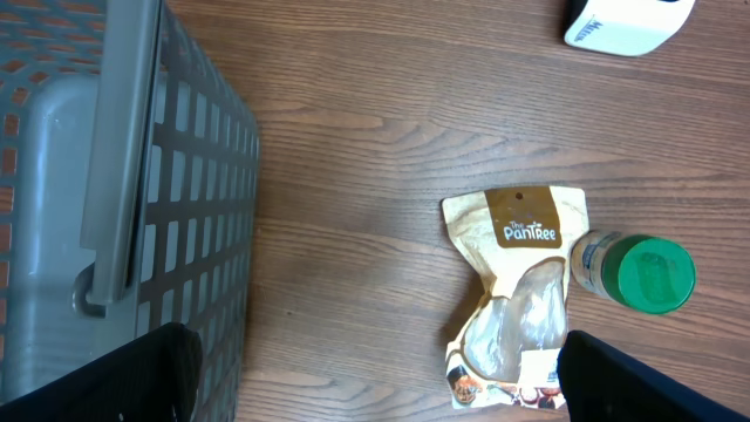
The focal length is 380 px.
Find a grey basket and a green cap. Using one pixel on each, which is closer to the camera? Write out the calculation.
Grey basket: at (129, 136), depth: about 12.6 cm
Green cap: at (649, 274), depth: about 32.0 cm
Compare the depths: 12.6 < 32.0
Closer to the camera: grey basket
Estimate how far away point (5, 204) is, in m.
0.367
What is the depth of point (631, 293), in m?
0.320
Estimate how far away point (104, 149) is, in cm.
12.6
